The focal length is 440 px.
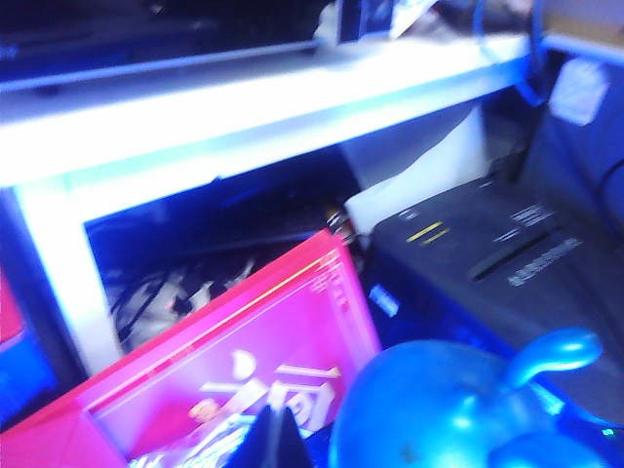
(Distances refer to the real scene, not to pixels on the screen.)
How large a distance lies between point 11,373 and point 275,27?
42.4 cm

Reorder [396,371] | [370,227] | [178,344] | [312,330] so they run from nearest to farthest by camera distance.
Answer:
[396,371] < [178,344] < [312,330] < [370,227]

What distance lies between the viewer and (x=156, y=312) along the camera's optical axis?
71.6cm

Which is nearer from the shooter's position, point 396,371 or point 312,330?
point 396,371

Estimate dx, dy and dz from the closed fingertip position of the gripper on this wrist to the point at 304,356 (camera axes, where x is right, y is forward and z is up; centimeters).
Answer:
(-1.0, 46.0, -11.4)

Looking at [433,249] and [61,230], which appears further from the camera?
[433,249]

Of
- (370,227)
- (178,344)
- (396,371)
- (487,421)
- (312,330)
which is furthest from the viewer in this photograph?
(370,227)

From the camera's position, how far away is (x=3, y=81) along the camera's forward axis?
34.6 centimetres

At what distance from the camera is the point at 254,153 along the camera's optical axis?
0.50 metres

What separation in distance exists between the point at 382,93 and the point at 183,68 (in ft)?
0.77

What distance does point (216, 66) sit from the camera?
49.9 centimetres

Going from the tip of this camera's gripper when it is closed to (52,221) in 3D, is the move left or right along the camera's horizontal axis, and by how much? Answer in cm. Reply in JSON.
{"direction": "left", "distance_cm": 22.8}

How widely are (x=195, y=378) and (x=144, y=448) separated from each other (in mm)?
86

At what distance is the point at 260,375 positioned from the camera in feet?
1.75

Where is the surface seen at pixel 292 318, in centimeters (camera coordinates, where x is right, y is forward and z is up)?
(-3.4, 53.2, -10.0)

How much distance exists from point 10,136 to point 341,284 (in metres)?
0.38

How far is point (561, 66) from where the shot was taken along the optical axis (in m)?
0.69

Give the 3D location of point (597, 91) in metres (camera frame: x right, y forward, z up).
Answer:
(0.414, 0.665, 0.216)

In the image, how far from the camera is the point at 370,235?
670mm

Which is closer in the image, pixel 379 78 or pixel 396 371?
pixel 396 371

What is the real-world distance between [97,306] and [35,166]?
0.589 ft

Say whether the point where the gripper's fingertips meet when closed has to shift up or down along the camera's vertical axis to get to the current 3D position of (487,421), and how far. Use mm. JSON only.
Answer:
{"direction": "down", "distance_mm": 97}

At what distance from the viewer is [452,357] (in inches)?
14.90

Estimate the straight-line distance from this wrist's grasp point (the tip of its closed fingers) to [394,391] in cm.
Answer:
29.2

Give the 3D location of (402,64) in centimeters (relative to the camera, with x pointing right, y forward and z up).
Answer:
(10.2, 55.5, 21.3)

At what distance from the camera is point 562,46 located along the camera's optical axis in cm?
68.2

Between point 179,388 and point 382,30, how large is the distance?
1.538 ft
